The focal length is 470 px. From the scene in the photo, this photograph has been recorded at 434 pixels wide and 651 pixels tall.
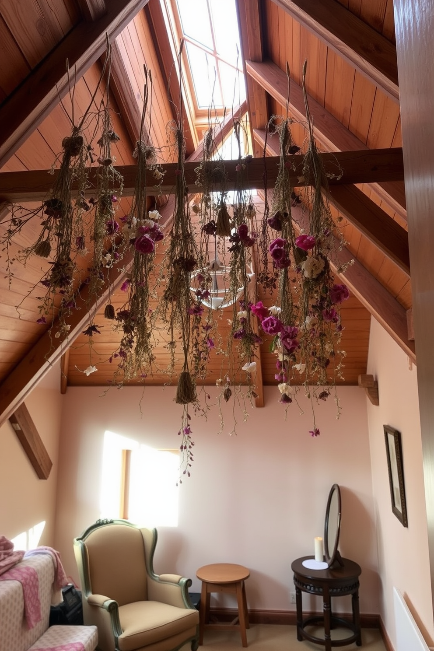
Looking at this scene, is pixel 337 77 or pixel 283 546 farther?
pixel 283 546

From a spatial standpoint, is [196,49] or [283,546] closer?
[196,49]

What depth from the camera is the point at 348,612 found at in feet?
13.9

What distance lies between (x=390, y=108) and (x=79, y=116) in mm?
1399

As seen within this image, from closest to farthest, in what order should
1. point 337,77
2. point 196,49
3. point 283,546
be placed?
point 337,77 → point 196,49 → point 283,546

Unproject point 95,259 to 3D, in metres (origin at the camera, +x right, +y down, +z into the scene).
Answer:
(-0.32, -0.17, 1.25)

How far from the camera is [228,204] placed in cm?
171

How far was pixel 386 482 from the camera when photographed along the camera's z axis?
12.5 feet

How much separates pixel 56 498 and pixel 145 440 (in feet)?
3.46

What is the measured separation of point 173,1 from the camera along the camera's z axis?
253cm

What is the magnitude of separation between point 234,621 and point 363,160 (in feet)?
13.6

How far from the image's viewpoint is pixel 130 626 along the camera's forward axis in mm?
3400

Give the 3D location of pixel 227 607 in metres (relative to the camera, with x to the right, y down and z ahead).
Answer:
(0.10, 2.60, 4.34)

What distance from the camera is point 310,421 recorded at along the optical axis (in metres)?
4.55

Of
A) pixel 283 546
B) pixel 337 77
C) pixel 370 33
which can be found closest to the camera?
pixel 370 33

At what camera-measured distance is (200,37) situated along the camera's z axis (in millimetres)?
2818

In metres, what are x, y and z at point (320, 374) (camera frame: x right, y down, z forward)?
(0.29, 0.14, 1.31)

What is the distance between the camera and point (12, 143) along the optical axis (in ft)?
5.67

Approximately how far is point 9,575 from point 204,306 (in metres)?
2.20

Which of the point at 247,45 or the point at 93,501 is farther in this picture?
the point at 93,501

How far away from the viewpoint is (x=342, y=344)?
438 centimetres

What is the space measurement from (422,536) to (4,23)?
310 centimetres

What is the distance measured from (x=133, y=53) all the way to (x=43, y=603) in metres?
3.54
